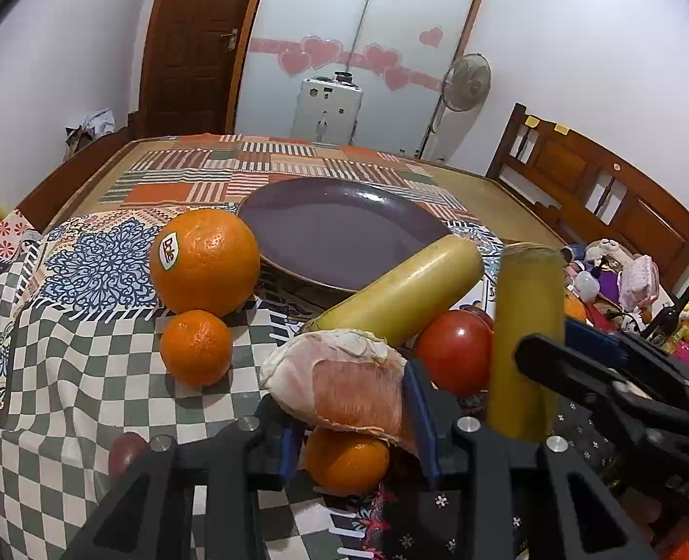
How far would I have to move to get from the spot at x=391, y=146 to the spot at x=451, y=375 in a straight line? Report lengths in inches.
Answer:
I get 89.5in.
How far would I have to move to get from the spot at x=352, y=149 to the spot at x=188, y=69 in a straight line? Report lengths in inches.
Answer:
I get 72.5in.
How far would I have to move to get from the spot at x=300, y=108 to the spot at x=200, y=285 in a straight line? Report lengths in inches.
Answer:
I get 67.1in.
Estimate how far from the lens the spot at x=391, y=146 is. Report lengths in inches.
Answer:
The depth is 83.6in.
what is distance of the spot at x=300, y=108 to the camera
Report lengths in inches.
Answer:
59.7in.
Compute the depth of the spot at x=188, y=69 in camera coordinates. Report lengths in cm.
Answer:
Around 178.0cm.
